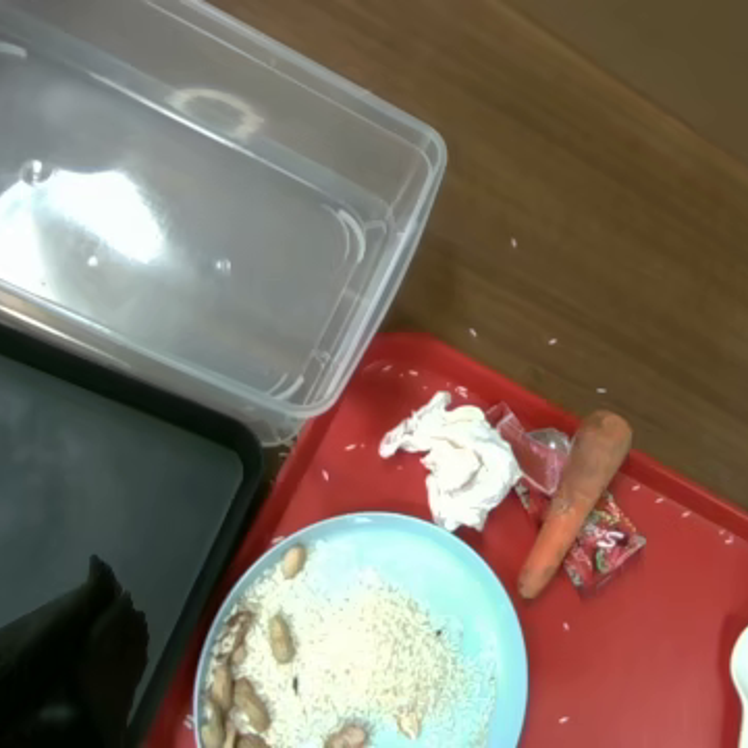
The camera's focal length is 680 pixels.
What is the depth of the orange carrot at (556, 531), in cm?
43.2
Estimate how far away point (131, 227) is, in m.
0.417
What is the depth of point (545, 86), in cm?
55.7
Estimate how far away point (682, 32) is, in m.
0.523
